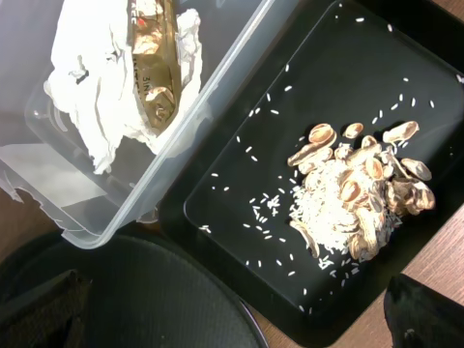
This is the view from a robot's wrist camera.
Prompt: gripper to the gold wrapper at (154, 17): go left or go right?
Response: To center on the gold wrapper at (154, 17), the arm must translate left.

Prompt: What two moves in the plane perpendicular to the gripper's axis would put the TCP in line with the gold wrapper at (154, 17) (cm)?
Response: The in-plane displacement from the gripper axis to the gold wrapper at (154, 17) amounts to 7.2 cm left and 8.1 cm up.

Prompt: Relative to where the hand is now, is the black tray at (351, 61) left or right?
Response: The lateral correction needed for the black tray at (351, 61) is to the right.

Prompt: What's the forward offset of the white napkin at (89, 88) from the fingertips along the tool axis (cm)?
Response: In the gripper's forward direction, the gap from the tips to the white napkin at (89, 88) measures 22.7 cm.

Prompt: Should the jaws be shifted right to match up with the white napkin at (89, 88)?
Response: no

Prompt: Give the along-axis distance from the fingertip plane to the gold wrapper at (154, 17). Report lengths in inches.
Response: The forward distance from the fingertips along the gripper's pointing direction to the gold wrapper at (154, 17) is 9.2 in.

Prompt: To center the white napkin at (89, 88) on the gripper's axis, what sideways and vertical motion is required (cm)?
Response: Aligning the claw with the white napkin at (89, 88) in the gripper's frame takes 13.7 cm left and 2.2 cm up.

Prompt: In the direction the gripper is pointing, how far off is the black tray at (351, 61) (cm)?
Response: Along the gripper's pointing direction, the black tray at (351, 61) lies ahead of the fingertips by 21.6 cm.

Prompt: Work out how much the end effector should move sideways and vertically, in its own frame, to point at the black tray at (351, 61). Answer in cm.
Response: To line the gripper up with the black tray at (351, 61) in its own frame, it should move 10.0 cm right and 4.7 cm up.

